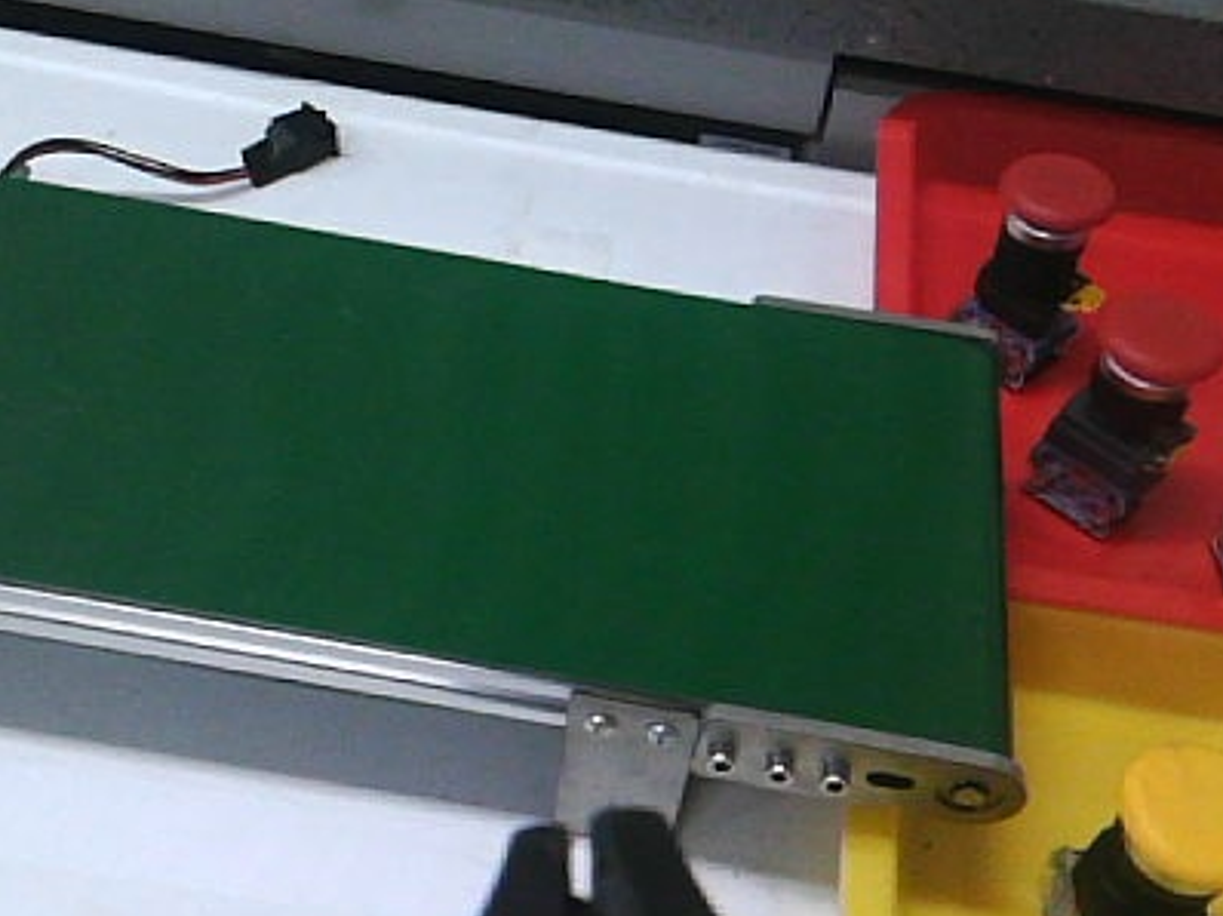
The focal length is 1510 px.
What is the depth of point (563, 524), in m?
0.407
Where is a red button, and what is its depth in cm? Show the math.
Location: (1058, 192)
Edges: (1000, 193), (1113, 193)
Span in the image = 1113 − 1000 = 113 px
True span ≈ 3.6 cm
Distance from the camera = focal length × true span / span in the image = 1510 × 3.6 / 113 = 48.1 cm
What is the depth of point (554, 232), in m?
0.593
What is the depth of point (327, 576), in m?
0.390
